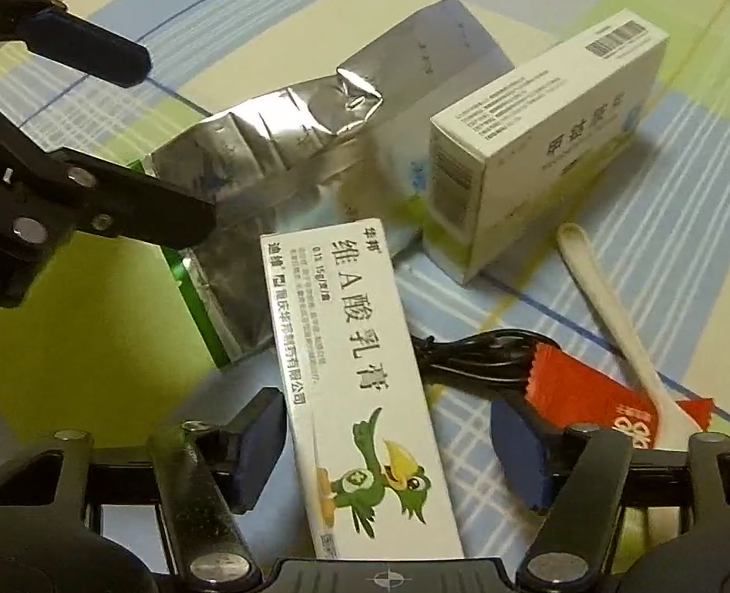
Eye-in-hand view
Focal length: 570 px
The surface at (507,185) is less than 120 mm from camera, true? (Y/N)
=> N
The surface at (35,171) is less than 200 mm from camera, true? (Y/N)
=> Y
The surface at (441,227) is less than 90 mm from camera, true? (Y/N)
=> N
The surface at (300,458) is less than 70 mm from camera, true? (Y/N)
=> N
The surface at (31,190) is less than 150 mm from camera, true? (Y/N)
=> Y
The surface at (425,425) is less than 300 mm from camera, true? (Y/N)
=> Y
